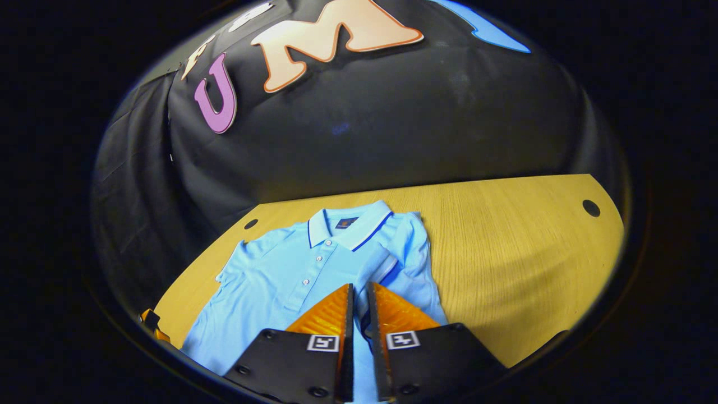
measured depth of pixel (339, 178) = 42.6 cm
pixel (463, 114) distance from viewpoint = 25.3 cm
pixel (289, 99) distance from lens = 30.9 cm
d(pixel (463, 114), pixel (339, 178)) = 32.1 cm
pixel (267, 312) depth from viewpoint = 19.0 cm
